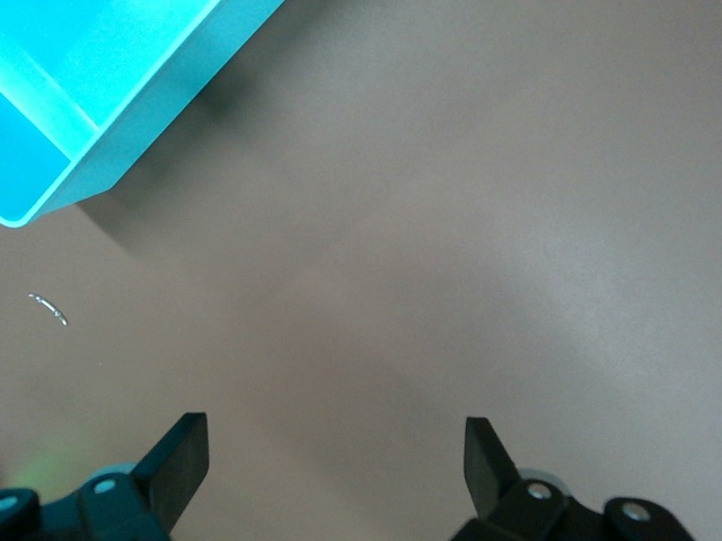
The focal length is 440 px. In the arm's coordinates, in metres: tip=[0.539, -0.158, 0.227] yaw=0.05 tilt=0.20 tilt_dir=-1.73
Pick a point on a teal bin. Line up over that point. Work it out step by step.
Teal bin: pixel (102, 68)
Going straight down, the gripper lands at: (363, 271)
Offset right in the picture ≈ -0.204 m
Offset up in the picture ≈ 0.170 m
Picture right, in the arm's axes = (cos(yaw), sin(yaw)) = (cos(0.05), sin(0.05)) = (0.999, 0.050)
Picture up, in the arm's axes = (-sin(yaw), cos(yaw)) = (-0.050, 0.999)
Move = offset right × picture right + offset up × picture up = -0.204 × (0.999, 0.050) + 0.170 × (-0.050, 0.999) = (-0.212, 0.160) m
Target = tip + move = (0.539, -0.158) + (-0.212, 0.160) = (0.327, 0.002) m
Distance to move = √((-0.212)² + 0.160²) = 0.266 m
Lined up before moving (within 0.02 m)? 0.266 ≥ 0.02, so no
